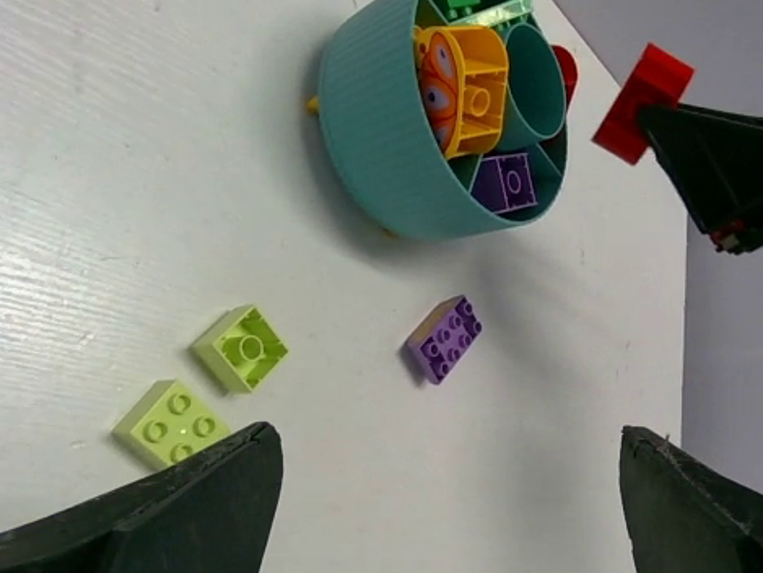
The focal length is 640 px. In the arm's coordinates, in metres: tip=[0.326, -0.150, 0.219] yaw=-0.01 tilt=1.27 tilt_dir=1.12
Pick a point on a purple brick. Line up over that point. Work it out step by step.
Purple brick: at (503, 184)
Spot straight below the gripper: (74, 450)
Offset right in the image ≈ 0.170 m
Offset up in the image ≈ 0.154 m
Image right, in the arm's axes = (cos(yaw), sin(yaw)) = (cos(-0.01), sin(-0.01)) = (1.000, -0.010)
Image up, in the arm's axes = (-sin(yaw), cos(yaw)) = (0.010, 1.000)
Move = offset right × image right + offset up × image up = 0.170 × (1.000, -0.010) + 0.154 × (0.010, 1.000) = (0.172, 0.152) m
New position = tip + move = (0.326, -0.150) + (0.172, 0.152) = (0.498, 0.002) m
Length of the move = √(0.172² + 0.152²) = 0.230 m
Lined up to begin with (within 0.02 m)? 0.230 ≥ 0.02, so no
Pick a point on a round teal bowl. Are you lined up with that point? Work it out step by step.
Round teal bowl: at (371, 116)
Spot straight below the gripper: (74, 450)
Offset right in the image ≈ 0.097 m
Offset up in the image ≈ 0.174 m
Image right, in the arm's axes = (cos(yaw), sin(yaw)) = (cos(-0.01), sin(-0.01)) = (1.000, -0.010)
Image up, in the arm's axes = (-sin(yaw), cos(yaw)) = (0.010, 1.000)
Move = offset right × image right + offset up × image up = 0.097 × (1.000, -0.010) + 0.174 × (0.010, 1.000) = (0.099, 0.173) m
New position = tip + move = (0.326, -0.150) + (0.099, 0.173) = (0.425, 0.023) m
Length of the move = √(0.099² + 0.173²) = 0.199 m
Lined up (within 0.02 m)? 0.199 ≥ 0.02, so no
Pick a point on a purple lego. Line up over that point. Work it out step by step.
Purple lego: at (448, 337)
Spot straight below the gripper: (74, 450)
Offset right in the image ≈ 0.213 m
Offset up in the image ≈ 0.081 m
Image right, in the arm's axes = (cos(yaw), sin(yaw)) = (cos(-0.01), sin(-0.01)) = (1.000, -0.010)
Image up, in the arm's axes = (-sin(yaw), cos(yaw)) = (0.010, 1.000)
Move = offset right × image right + offset up × image up = 0.213 × (1.000, -0.010) + 0.081 × (0.010, 1.000) = (0.214, 0.079) m
New position = tip + move = (0.326, -0.150) + (0.214, 0.079) = (0.540, -0.071) m
Length of the move = √(0.214² + 0.079²) = 0.228 m
Lined up to begin with (within 0.02 m)? 0.228 ≥ 0.02, so no
